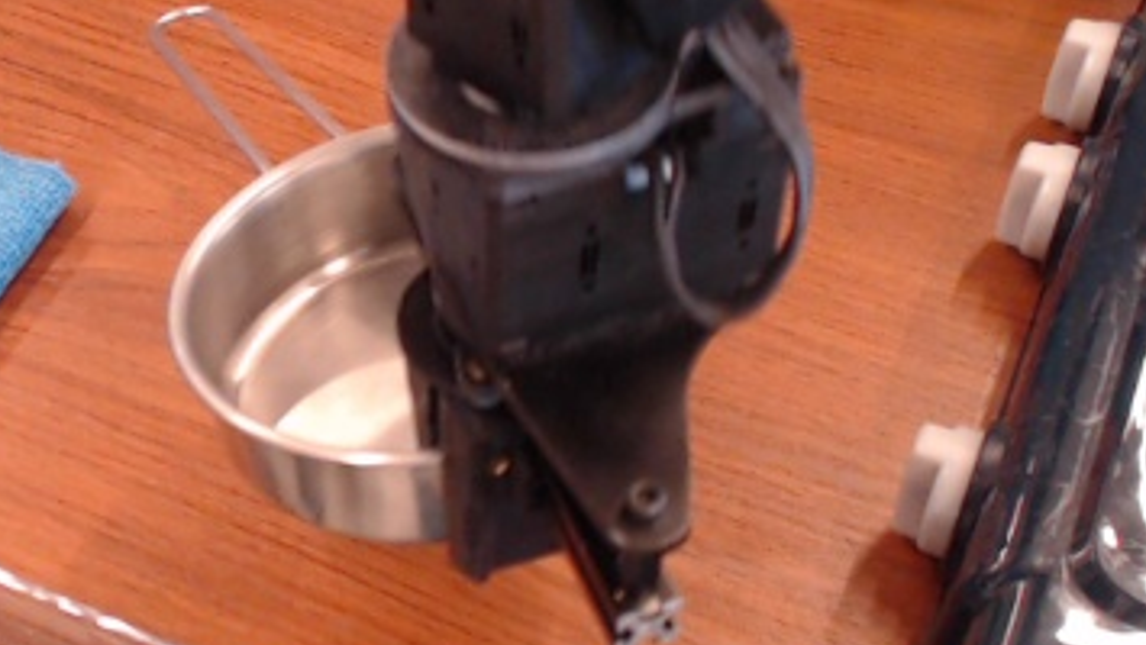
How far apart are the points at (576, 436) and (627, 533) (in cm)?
1.7
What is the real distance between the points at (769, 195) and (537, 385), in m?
0.043
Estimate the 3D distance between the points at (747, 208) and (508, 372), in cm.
4.1
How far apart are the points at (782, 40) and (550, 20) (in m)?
0.044
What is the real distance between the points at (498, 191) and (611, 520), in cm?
4.8
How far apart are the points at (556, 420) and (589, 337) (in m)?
0.016
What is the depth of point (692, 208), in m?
0.275
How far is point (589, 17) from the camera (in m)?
0.242
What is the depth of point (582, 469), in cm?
27.3
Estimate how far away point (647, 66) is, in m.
0.259
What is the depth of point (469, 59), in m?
0.255
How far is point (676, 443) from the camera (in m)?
0.274
